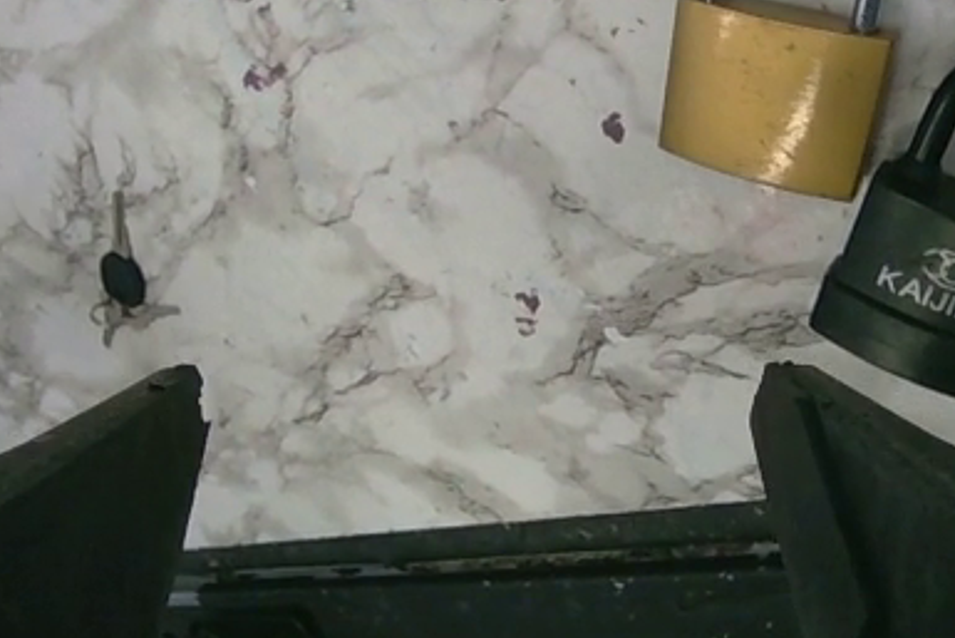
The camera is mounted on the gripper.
- Which word wrongly describes where the black padlock at (948,281) is relative to the brass padlock at (772,88), left or right?
= left
- Would the horizontal pixel coordinate of the centre be smaller than that of the black padlock at (948,281)?
= yes
- If the camera pans steadily, which direction, left or right, makes the brass padlock at (772,88) drop out of view soonest?
= left
